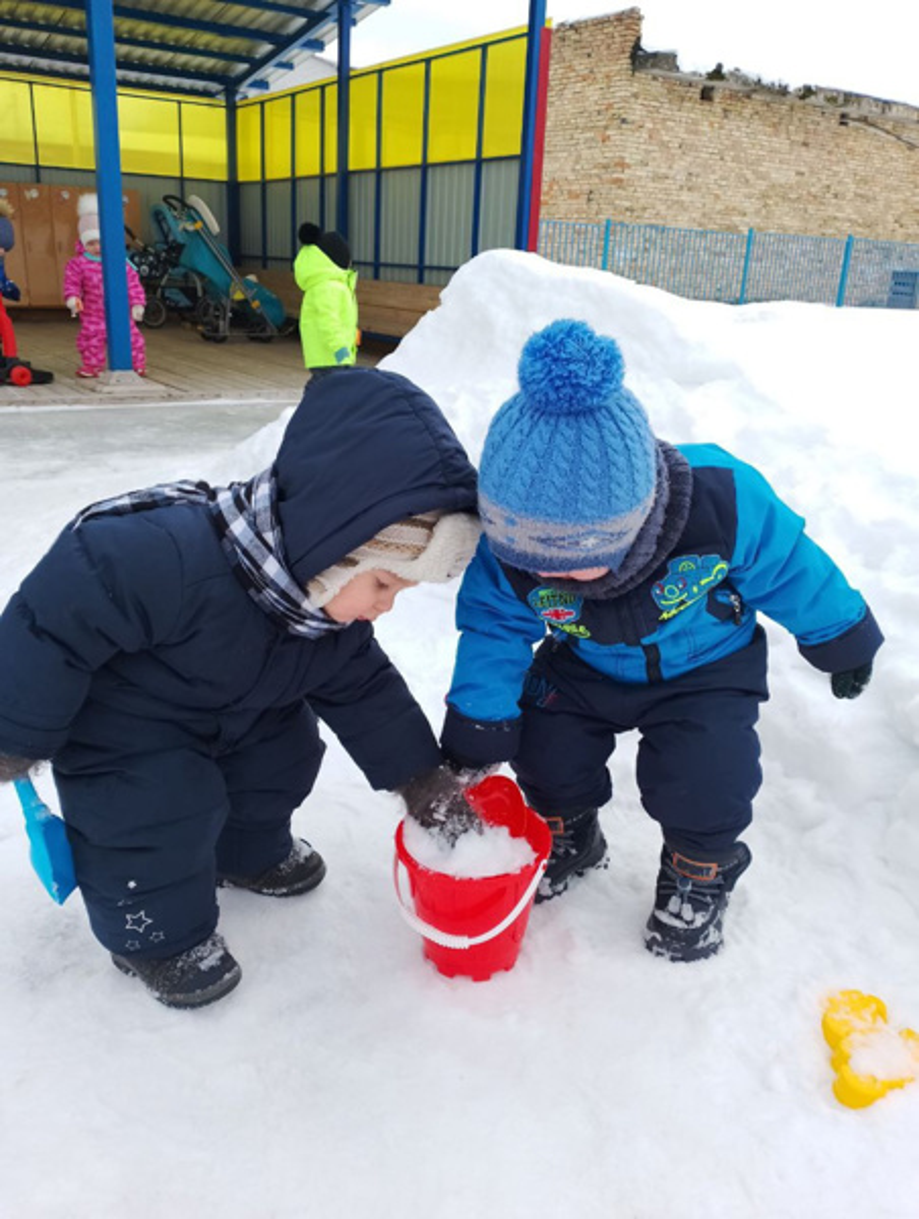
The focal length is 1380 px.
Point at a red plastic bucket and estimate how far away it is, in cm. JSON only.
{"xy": [476, 903], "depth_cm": 155.6}
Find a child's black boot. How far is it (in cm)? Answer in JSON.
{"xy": [188, 974], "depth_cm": 155.5}
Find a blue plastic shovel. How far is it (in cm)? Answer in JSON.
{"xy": [47, 844], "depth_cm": 151.4}
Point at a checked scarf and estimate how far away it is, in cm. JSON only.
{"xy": [238, 543], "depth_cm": 145.9}
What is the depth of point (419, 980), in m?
1.628
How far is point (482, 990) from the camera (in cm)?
161.3
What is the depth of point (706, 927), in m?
1.650
